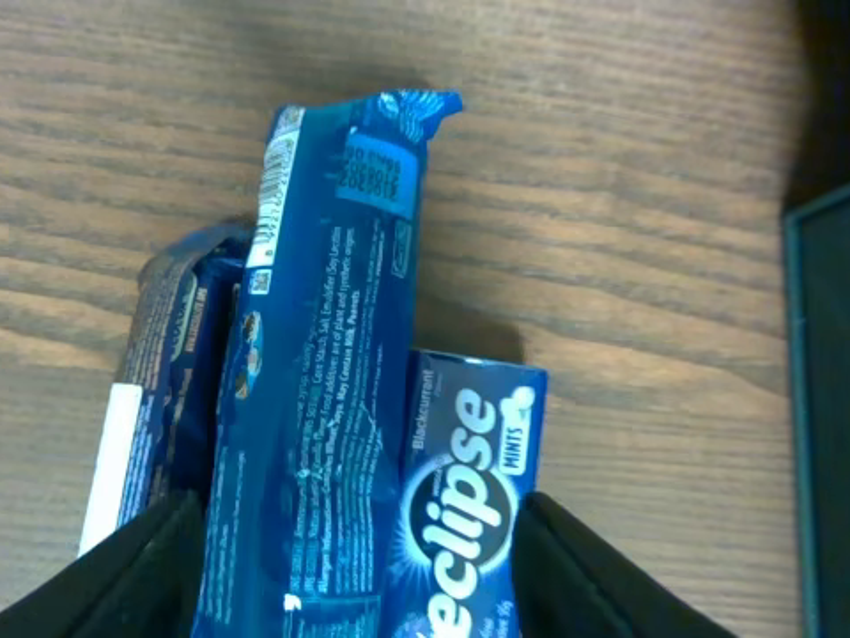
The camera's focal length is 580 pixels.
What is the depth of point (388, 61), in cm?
19.4
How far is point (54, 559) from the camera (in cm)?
16.1
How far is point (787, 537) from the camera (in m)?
0.173
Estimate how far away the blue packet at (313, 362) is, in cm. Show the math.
Physical size ≈ 4.4 cm
Endpoints: (228, 349), (405, 377)
Apparent size = √((405 - 228)² + (377 - 349)²) = 179 px
Depth = focal length · physical size / apparent size = 580 · 4.4 / 179 = 14.3 cm
